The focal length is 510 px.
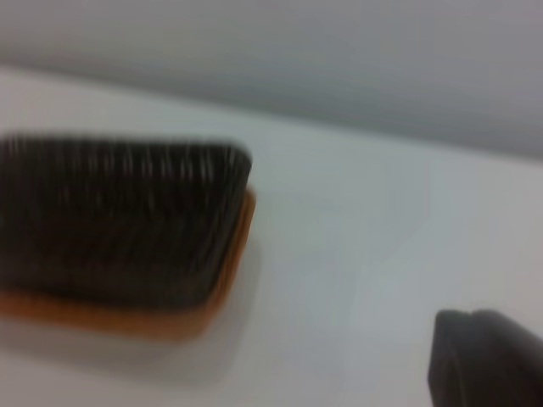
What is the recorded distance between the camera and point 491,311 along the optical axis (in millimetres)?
498

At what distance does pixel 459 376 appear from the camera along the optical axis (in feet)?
0.342

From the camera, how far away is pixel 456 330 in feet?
0.368

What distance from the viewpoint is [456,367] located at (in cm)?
10.6

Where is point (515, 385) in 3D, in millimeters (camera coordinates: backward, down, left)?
(-92, 31, -44)

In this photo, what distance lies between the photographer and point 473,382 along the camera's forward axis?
95 millimetres

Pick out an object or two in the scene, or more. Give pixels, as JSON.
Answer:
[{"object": "black basket", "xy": [119, 220]}, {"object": "brown basket", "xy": [110, 320]}]

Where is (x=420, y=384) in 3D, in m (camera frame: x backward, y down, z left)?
(-0.451, 0.153, -0.133)

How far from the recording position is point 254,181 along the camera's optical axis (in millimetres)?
631

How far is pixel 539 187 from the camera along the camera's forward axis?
614mm

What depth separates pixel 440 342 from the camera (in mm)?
121
